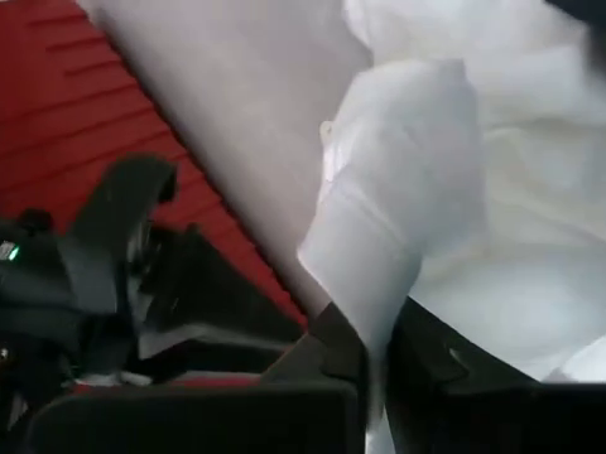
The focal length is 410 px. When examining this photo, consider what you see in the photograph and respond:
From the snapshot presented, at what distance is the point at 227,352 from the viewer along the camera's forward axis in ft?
0.719

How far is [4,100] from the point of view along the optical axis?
40.1cm

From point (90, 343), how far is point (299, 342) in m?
0.152

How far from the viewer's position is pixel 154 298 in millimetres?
170

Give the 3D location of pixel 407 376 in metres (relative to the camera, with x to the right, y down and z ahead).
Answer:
(0.018, 0.026, 0.070)

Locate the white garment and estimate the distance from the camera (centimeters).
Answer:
[365,331], 7.6 centimeters

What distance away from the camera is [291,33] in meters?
0.287

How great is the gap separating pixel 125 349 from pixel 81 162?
274mm

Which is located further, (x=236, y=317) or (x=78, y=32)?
(x=78, y=32)

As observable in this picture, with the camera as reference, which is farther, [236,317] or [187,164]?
[187,164]

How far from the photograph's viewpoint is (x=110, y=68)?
1.538ft

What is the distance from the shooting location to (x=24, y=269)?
17.9cm

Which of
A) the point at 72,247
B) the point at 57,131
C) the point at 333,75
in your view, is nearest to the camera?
the point at 72,247

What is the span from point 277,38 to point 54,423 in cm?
30.6

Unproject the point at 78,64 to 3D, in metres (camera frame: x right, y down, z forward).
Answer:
(-0.238, -0.173, 0.451)

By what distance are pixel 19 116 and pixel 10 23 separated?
0.378 ft

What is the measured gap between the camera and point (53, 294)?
0.178 m

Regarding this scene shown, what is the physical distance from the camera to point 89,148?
1.369 ft
